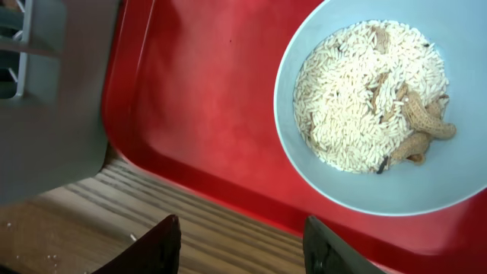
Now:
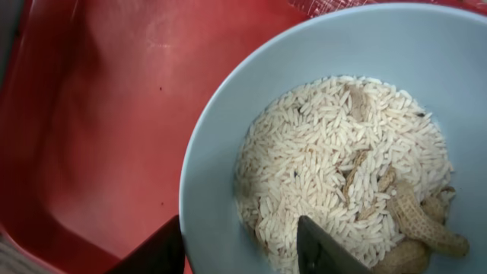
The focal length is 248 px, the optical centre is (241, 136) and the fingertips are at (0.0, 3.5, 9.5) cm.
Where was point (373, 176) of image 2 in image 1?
[392, 89]
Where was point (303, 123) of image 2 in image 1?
[342, 57]
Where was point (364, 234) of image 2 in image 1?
[385, 132]
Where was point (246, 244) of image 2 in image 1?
[304, 145]
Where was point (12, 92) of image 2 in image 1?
[119, 50]
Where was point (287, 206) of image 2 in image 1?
[332, 116]
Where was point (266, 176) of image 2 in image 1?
[316, 97]
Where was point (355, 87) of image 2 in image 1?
[379, 28]
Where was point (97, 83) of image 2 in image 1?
[178, 40]
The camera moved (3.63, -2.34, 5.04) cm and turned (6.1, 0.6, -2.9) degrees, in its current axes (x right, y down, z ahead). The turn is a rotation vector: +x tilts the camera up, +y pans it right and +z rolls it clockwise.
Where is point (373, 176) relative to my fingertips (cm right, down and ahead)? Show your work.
Same point in image 1: (392, 89)
Lens distortion: small
Without the rotation = (392, 89) rotated by (-6.1, -0.6, 2.9) degrees = (388, 124)
Disparity in y = 124 - 176 = -52 px
Pixels from centre = 124 - 136 = -12 px
Depth = (focal length * move down - pixels from centre * move ahead) / disparity = (248 * (-2.34) - (-12) * 5.04) / (-52) = (-580.32 - (-60.48)) / (-52) = -519.84 / (-52) = 10.0 cm
Right of the camera = (x - centre x) * depth / focal length = (373 - 241) * 10.0 / 248 = 5.3 cm
Down from the camera = (y - centre y) * depth / focal length = (176 - 136) * 10.0 / 248 = 1.6 cm
Offset = (right, down, depth) - fingertips = (5.3, 1.6, 10.0) - (0.0, 3.5, 9.5) = (5.3, -1.9, 0.5) cm
Between the fingers? no
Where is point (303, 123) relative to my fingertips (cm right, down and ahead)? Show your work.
Same point in image 1: (342, 57)
Lens distortion: small
Without the rotation = (342, 57) rotated by (-6.1, -0.6, 2.9) degrees = (339, 90)
Disparity in x = 339 - 303 = 36 px
Pixels from centre = 339 - 241 = 98 px
Depth = (focal length * move right - pixels from centre * move ahead) / disparity = (248 * 3.63 - 98 * 5.04) / 36 = (900.24 - 493.92) / 36 = 406.32 / 36 = 11.3 cm
Right of the camera = (x - centre x) * depth / focal length = (303 - 241) * 11.3 / 248 = 2.8 cm
Down from the camera = (y - centre y) * depth / focal length = (123 - 136) * 11.3 / 248 = -0.6 cm
Offset = (right, down, depth) - fingertips = (2.8, -0.6, 11.3) - (0.0, 3.5, 9.5) = (2.8, -4.1, 1.8) cm
Between the fingers? no
